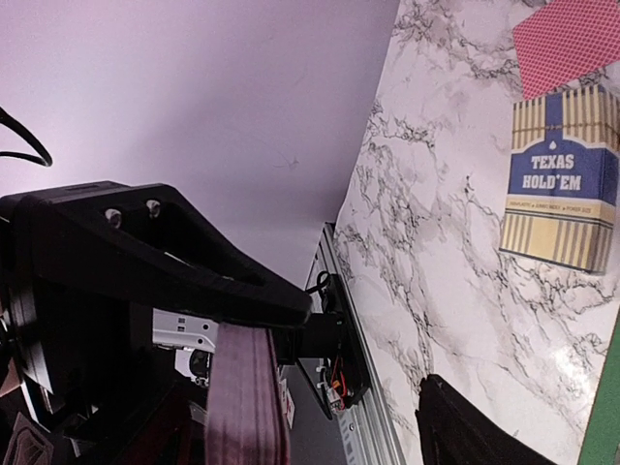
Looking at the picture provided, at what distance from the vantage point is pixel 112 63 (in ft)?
1.311

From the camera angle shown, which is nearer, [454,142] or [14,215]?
[14,215]

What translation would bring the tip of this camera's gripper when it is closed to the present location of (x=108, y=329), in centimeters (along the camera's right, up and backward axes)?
(-8.0, 1.1, -2.2)

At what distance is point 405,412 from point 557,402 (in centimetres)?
16.4

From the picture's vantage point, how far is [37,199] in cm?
7.0

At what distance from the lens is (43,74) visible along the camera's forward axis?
382 millimetres

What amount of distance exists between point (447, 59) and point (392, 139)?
121 mm

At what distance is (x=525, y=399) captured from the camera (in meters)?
0.146

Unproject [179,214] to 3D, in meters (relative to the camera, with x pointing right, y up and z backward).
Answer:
(-0.044, 0.006, -0.115)

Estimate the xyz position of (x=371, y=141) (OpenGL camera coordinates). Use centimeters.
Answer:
(9.3, 11.8, -43.2)

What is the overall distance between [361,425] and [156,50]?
0.565 m

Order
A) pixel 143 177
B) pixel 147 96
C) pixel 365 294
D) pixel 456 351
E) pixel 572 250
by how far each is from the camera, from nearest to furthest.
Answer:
1. pixel 572 250
2. pixel 456 351
3. pixel 365 294
4. pixel 147 96
5. pixel 143 177

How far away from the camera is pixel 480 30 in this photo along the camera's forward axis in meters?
0.214

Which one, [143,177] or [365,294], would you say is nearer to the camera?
[365,294]

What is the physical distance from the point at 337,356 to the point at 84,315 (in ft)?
1.200

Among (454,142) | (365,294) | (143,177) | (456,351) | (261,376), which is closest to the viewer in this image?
(261,376)

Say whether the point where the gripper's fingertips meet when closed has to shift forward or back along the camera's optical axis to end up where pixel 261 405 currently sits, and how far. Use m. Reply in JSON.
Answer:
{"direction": "back", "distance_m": 0.038}

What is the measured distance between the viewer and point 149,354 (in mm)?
150

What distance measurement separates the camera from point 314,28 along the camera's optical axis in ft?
1.352

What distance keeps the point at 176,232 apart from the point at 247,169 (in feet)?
1.398

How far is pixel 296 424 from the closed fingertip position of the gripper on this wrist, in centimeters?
61.8

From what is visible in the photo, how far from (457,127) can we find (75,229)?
0.272 m

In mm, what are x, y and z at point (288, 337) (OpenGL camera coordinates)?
(-17, -131, -392)

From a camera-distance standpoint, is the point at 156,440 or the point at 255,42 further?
the point at 255,42

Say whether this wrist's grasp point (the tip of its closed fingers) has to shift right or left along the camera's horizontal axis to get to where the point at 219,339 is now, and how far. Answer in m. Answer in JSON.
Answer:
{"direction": "left", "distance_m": 0.021}

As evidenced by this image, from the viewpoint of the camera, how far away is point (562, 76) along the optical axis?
14.2 centimetres

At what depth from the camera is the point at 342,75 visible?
0.455m
